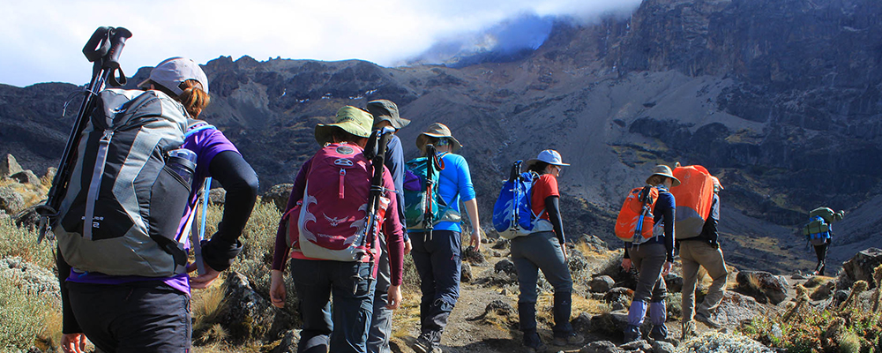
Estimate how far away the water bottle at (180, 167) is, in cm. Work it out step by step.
Opposite edges: (187, 149), (187, 184)
Actual size ≈ 11.5 cm
Size in the image = 184 − 149 = 35 px
Focal length ≈ 560 px
Distance from the camera = focal length × actual size ÷ size in the image = 560 × 11.5 ÷ 35 = 184.0 cm
